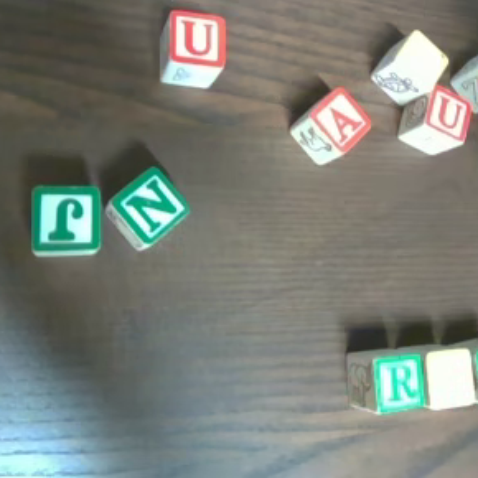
> will need to grip the red-lettered cube near (193, 48), how wide is it
~36 millimetres.
> Find the depth of the red-lettered cube near (193, 48).
~283 millimetres.
